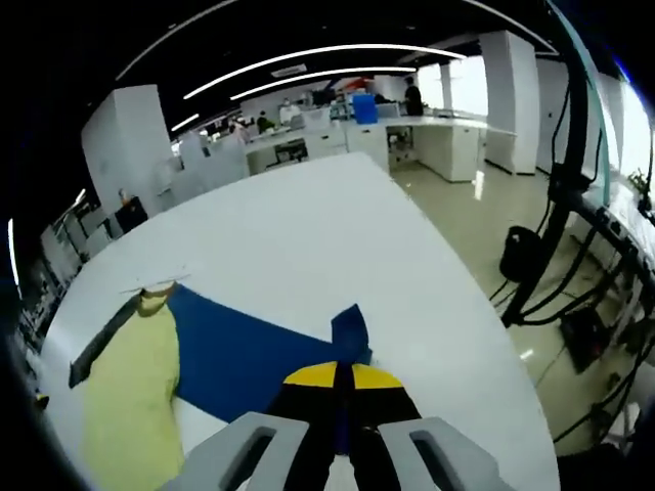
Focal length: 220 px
- Quick one: the blue sleeve at column 256, row 353 or the spot at pixel column 372, row 260, which is farther out from the camera? Reply in plain English.
- My answer is the spot at pixel column 372, row 260.
- Say which is more distant from the camera: the spot at pixel column 469, row 149 or the spot at pixel column 459, row 225. Reply in plain English.
- Looks like the spot at pixel column 469, row 149.
- Give the depth of the spot at pixel column 380, row 186 relative to the camera. Use cm. No need to be exact. Reply in plain English.
- That's 49 cm.
- Distance of the spot at pixel column 324, row 199 from the lens? Use cm. No need to be exact. Reply in plain English.
- 48 cm from the camera.
- Next: the spot at pixel column 380, row 126 or the spot at pixel column 296, row 124, which is closer to the camera? Reply in plain English.
- The closer one is the spot at pixel column 380, row 126.
